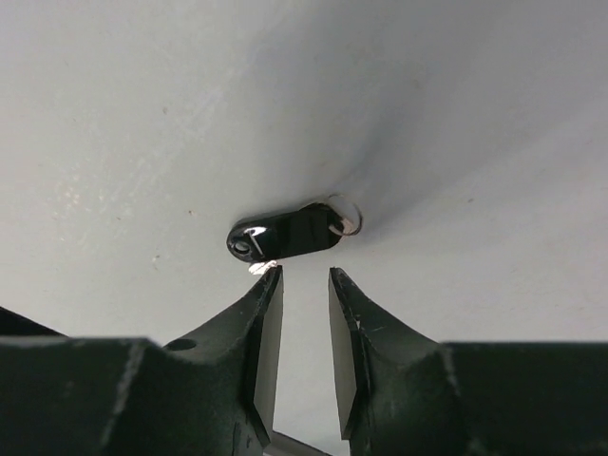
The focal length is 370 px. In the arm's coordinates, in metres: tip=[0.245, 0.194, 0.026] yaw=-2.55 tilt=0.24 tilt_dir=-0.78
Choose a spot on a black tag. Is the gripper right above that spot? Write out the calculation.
Black tag: at (286, 233)
Going straight down, the gripper lands at: (306, 257)
Gap right in the image ≈ -0.008 m
Gap up in the image ≈ 0.014 m
Image right, in the arm's axes = (cos(yaw), sin(yaw)) = (cos(-2.55), sin(-2.55)) = (-0.830, -0.558)
Image up, in the arm's axes = (-sin(yaw), cos(yaw)) = (0.558, -0.830)
Move = gap right × image right + gap up × image up = -0.008 × (-0.830, -0.558) + 0.014 × (0.558, -0.830) = (0.014, -0.007) m
Goal = tip + move = (0.245, 0.194) + (0.014, -0.007) = (0.259, 0.187) m
Length of the move = √(0.014² + (-0.007)²) = 0.016 m
Lined up (within 0.02 m)? 0.016 < 0.02, so yes
